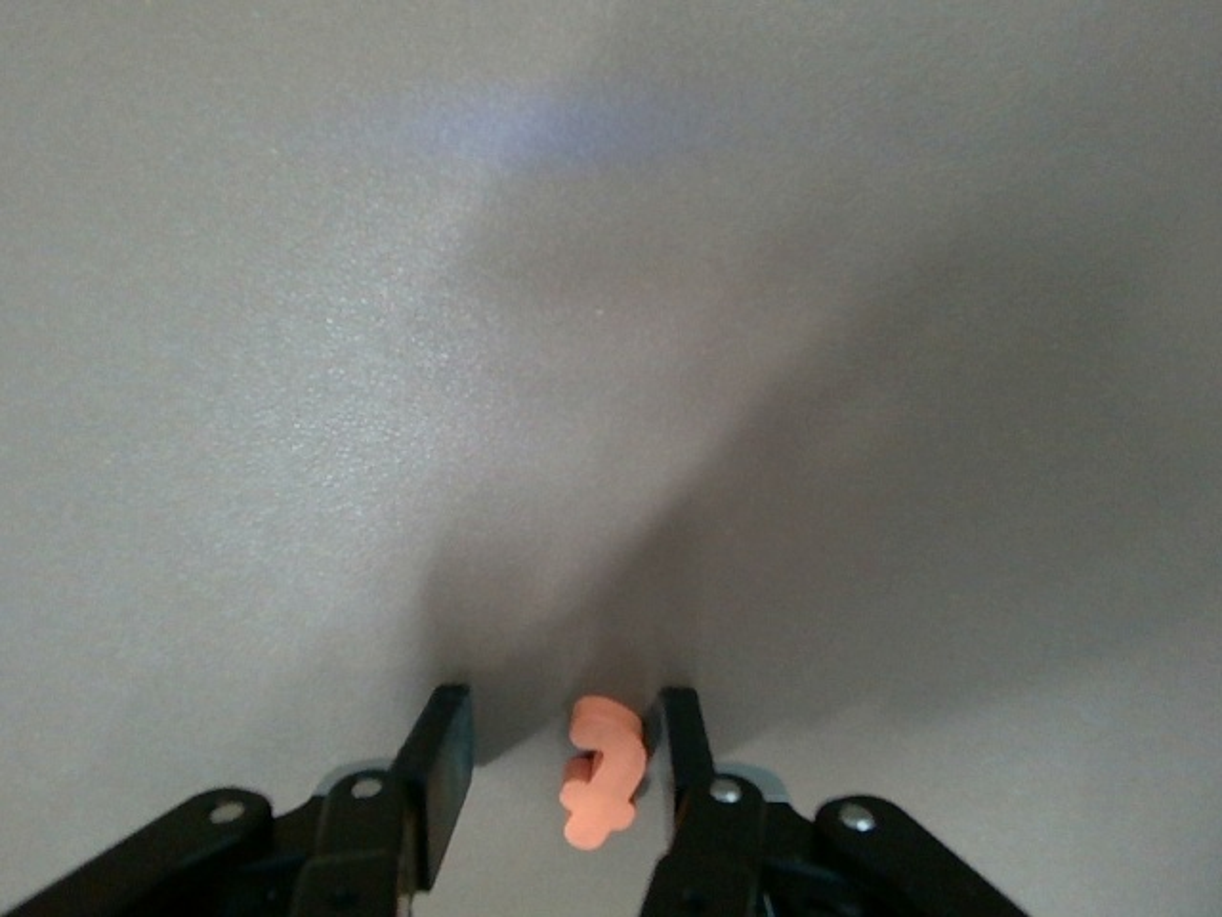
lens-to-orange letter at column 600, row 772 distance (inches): 6
